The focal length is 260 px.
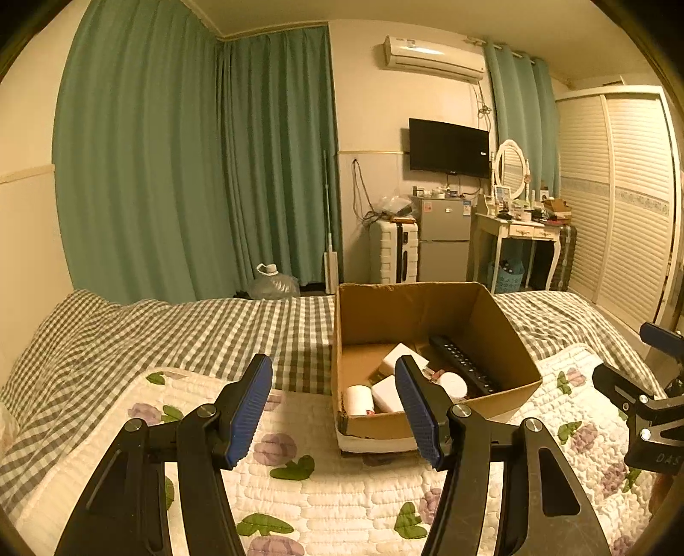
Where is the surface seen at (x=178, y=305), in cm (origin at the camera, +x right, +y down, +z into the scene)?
(-36.3, 3.0, 55.3)

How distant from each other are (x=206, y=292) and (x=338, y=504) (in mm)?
1625

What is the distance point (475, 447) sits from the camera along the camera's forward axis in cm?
5.7

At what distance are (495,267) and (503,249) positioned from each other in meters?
0.367

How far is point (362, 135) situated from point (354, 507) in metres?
2.154

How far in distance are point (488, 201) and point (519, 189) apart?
17.40 inches

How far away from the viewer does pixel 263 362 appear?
105mm

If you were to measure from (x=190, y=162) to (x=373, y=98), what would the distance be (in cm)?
144.2

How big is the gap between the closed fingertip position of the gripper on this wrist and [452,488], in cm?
9.1

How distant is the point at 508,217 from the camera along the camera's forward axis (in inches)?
61.85

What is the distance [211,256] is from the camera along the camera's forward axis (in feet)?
5.503

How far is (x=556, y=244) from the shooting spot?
157.9cm

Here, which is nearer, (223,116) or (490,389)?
(490,389)

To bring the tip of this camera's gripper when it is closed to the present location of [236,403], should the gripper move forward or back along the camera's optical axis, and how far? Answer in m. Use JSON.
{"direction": "back", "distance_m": 0.053}

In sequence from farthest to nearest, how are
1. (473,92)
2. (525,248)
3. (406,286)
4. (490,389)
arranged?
(525,248) > (473,92) > (406,286) > (490,389)

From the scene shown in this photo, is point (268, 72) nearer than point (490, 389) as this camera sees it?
No

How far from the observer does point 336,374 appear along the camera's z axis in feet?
0.779

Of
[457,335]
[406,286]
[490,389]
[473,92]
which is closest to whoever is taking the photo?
[490,389]

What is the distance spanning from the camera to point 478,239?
1.917m

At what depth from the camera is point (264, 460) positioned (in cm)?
23.8

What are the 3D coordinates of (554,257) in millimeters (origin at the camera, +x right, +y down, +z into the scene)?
(1891, -301, 1629)

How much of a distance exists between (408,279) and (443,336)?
1.466 m

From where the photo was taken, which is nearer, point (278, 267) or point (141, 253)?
point (141, 253)

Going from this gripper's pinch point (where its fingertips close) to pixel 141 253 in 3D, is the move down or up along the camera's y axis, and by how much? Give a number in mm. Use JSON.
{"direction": "up", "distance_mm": 215}

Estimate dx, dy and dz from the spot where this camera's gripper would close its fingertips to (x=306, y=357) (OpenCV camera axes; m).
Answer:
(-0.036, 0.059, 0.244)

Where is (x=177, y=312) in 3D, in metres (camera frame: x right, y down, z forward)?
(-0.337, 0.043, 0.506)

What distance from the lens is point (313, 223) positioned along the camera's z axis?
2105 millimetres
